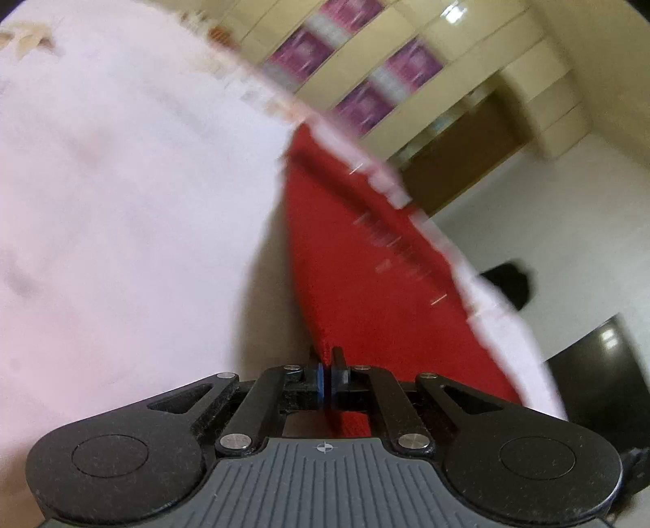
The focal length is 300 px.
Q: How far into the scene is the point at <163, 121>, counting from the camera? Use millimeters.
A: around 184mm
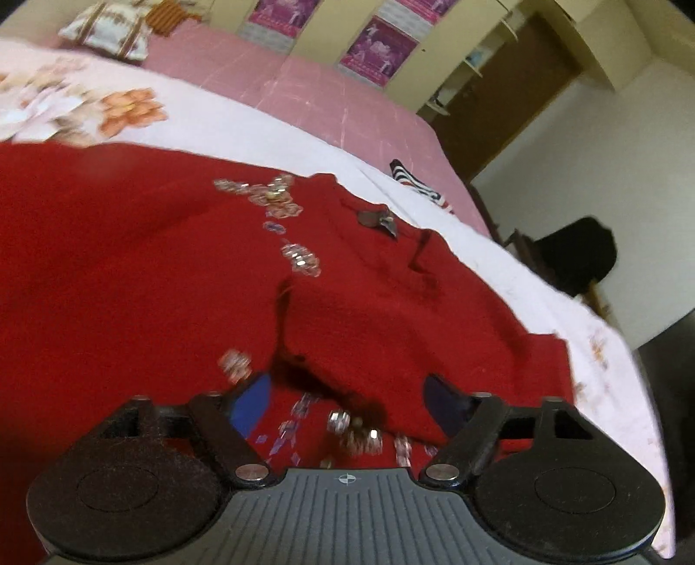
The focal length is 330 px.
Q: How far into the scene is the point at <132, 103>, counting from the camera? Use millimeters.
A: around 202mm
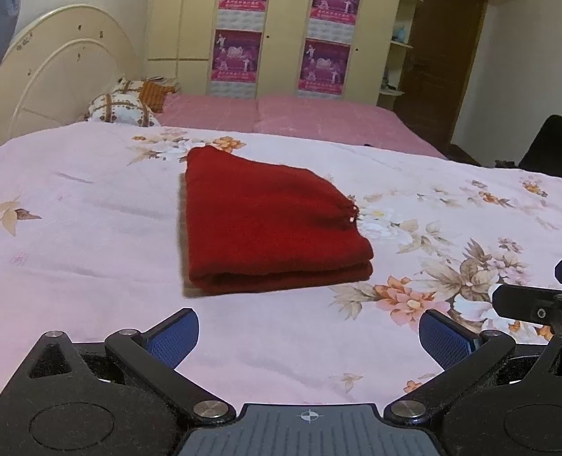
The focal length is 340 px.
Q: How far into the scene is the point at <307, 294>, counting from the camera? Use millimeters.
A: around 375mm
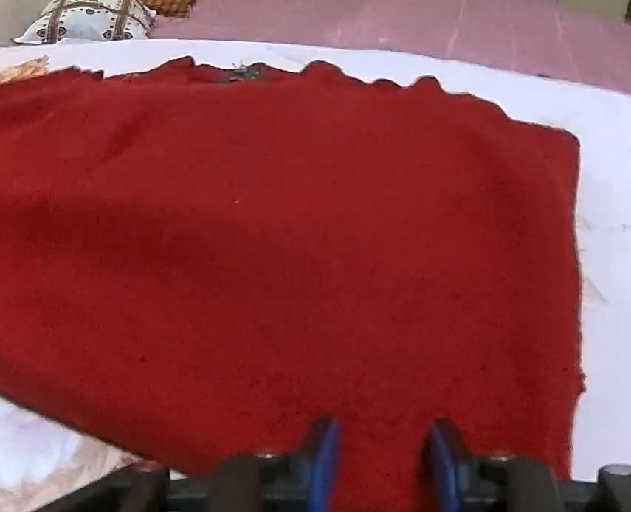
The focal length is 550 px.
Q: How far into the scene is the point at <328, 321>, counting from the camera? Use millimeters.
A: around 164mm
